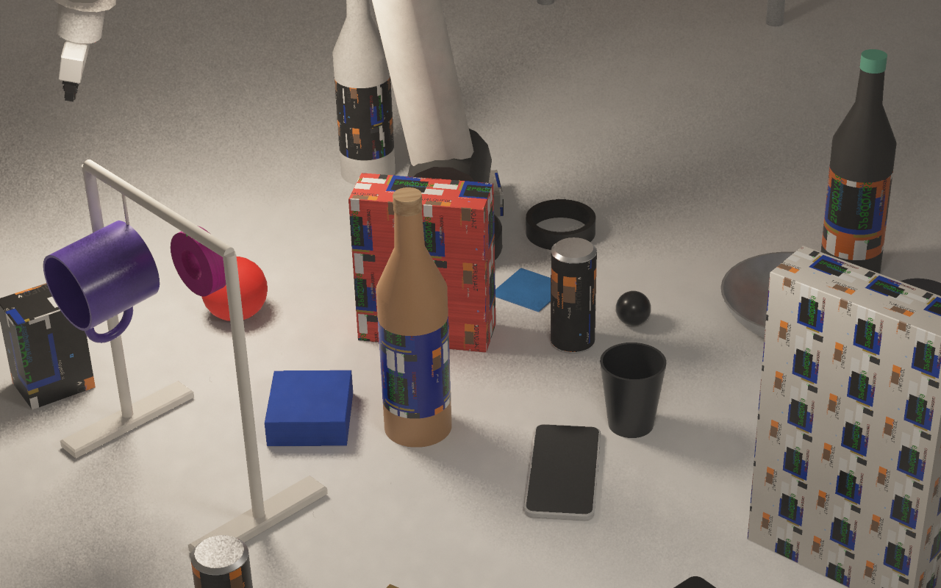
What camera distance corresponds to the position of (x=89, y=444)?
196.2 centimetres

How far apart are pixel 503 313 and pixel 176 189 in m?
0.55

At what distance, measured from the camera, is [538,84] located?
269.8 centimetres

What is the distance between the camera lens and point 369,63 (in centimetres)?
235.1

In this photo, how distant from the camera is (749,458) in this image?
1.94 meters

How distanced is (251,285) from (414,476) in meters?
0.36

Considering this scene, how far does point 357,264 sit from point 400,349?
0.704ft

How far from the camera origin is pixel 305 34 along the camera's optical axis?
112.78 inches

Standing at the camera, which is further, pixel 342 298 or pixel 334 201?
pixel 334 201

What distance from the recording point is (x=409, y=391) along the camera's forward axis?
1.92 m

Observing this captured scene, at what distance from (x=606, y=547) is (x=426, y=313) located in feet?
1.01

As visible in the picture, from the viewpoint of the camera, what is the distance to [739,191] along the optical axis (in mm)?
2417

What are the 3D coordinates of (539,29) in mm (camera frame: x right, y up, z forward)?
(112, 427, 2862)

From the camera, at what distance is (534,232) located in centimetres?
230.2

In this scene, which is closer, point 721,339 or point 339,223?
point 721,339

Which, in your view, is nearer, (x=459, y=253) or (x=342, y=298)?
(x=459, y=253)

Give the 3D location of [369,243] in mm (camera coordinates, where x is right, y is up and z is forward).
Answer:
(-117, 58, 2058)

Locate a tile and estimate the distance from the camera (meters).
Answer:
(526, 289), 2.220 meters
